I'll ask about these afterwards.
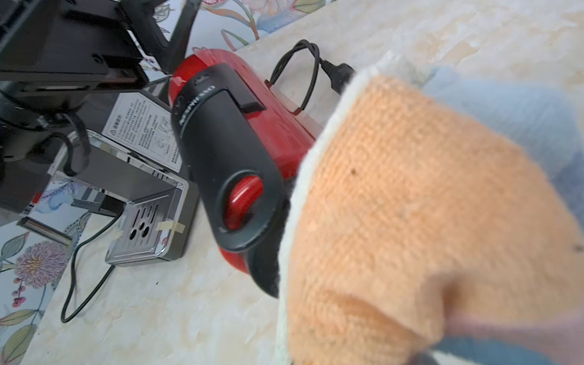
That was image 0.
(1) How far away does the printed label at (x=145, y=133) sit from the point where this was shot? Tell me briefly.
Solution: Estimated at 48.9cm.
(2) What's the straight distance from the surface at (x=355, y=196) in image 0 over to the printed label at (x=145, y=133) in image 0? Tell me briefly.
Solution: Close to 48.7cm.
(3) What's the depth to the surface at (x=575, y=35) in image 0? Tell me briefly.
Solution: 26.2cm or so.
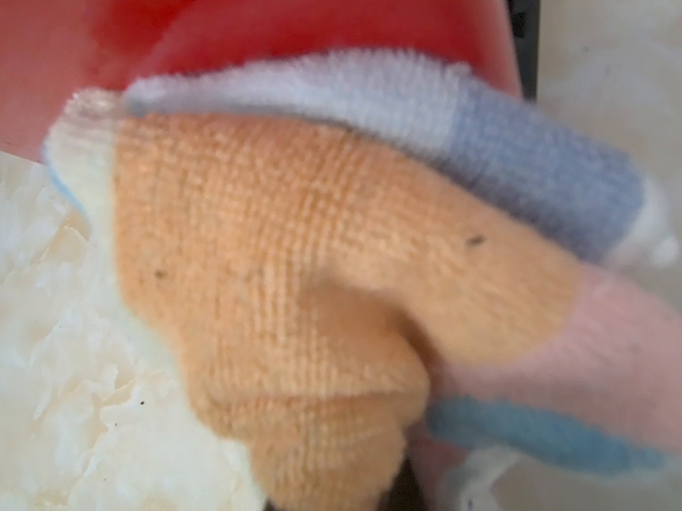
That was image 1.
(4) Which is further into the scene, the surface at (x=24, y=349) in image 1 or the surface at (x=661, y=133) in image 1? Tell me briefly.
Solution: The surface at (x=24, y=349) in image 1, I'd say.
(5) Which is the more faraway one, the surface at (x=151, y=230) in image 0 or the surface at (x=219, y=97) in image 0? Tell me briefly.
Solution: The surface at (x=151, y=230) in image 0 sits farther back.
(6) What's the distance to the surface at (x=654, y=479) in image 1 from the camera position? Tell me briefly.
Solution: Looks like 11.1cm.
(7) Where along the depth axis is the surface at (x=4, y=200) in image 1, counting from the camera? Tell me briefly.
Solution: Somewhere near 27.4cm.
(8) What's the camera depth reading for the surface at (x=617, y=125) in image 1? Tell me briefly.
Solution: That's 11.8cm.
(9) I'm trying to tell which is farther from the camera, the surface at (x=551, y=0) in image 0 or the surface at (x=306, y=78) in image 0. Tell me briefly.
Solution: The surface at (x=306, y=78) in image 0 lies farther out.
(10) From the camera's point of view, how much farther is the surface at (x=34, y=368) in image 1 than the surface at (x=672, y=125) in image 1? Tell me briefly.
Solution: 12.9cm farther.
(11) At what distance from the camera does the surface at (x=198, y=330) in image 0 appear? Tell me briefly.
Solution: The camera is 42.4cm from the surface at (x=198, y=330) in image 0.
